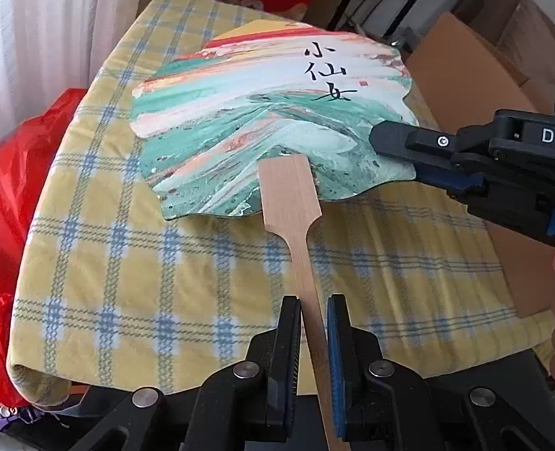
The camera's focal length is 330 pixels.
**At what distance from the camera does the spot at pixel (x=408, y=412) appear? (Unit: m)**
About 0.058 meters.

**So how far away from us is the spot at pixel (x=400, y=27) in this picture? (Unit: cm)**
About 104.0 centimeters.

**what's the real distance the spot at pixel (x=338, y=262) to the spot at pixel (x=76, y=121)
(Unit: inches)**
About 7.9 inches.

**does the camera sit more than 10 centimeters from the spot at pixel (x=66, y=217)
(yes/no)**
Yes.

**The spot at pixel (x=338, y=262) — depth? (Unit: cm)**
About 19.8 centimeters.

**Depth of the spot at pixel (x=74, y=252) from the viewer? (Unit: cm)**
About 14.9 centimeters.

